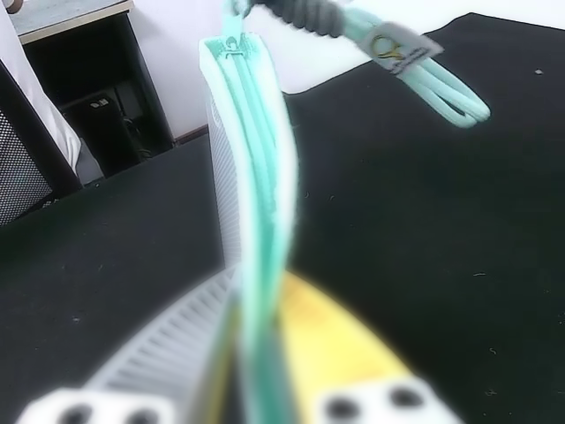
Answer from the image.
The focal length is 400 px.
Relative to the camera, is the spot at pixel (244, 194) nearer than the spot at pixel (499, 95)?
yes
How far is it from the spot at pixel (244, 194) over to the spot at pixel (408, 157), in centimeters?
The distance is about 31.8 cm.
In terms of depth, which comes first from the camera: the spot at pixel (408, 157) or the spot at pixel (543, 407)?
That's the spot at pixel (543, 407).
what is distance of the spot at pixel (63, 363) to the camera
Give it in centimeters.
It's about 30.0 cm away.
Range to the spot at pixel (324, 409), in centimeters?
About 6.9 cm.
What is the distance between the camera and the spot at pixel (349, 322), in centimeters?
Around 9.2 cm.
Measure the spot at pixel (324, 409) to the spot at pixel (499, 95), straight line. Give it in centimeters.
Roughly 47.2 cm.
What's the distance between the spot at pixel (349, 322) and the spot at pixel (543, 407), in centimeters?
Approximately 21.6 cm.
